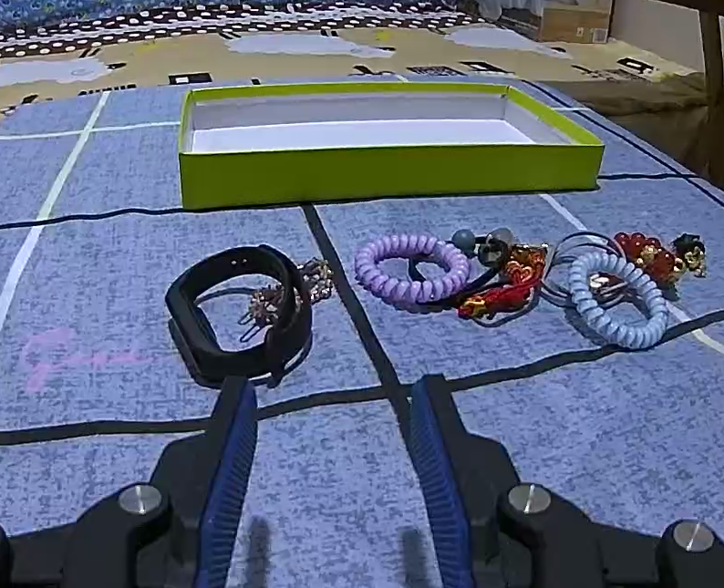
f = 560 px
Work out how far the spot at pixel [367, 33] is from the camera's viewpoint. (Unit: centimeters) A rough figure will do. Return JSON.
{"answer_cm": 125}
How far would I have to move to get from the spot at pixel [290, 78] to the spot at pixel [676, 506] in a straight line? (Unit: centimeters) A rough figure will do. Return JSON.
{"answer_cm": 82}
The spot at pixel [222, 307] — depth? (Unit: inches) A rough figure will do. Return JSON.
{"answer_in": 9}
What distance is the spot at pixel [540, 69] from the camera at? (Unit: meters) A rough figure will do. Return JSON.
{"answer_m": 1.03}
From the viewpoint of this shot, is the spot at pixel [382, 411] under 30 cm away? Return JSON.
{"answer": true}
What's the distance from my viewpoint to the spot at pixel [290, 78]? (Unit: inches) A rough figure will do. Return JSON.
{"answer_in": 33}
